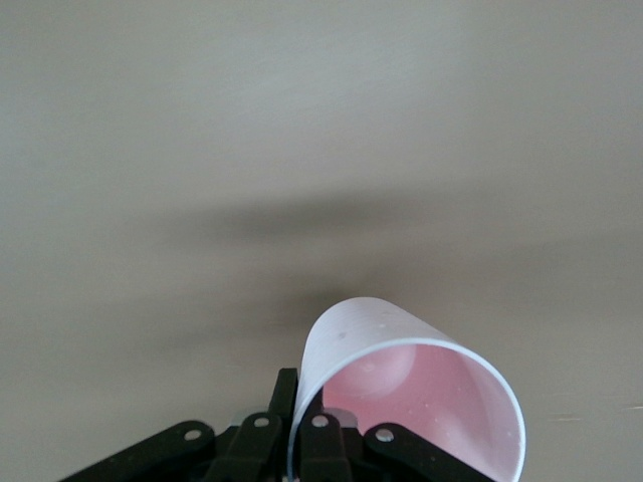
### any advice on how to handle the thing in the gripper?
grip the wall gently, don't squeeze hard

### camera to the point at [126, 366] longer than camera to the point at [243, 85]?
yes

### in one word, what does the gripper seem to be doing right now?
holding

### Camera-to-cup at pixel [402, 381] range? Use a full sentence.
From the viewpoint of this photo, the cup at pixel [402, 381] is 217 mm away.

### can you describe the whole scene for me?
a black gripper at the bottom of the view has hold of a cup that's white on the outside and pink on the inside. the cup is tilted with its open end facing toward the lower right. behind it is a plain greyish-beige surface with some soft shadows and not much else.

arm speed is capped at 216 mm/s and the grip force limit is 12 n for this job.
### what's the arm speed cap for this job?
216 mm/s

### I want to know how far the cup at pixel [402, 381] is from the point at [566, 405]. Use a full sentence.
The distance of the cup at pixel [402, 381] from the point at [566, 405] is about 234 mm.

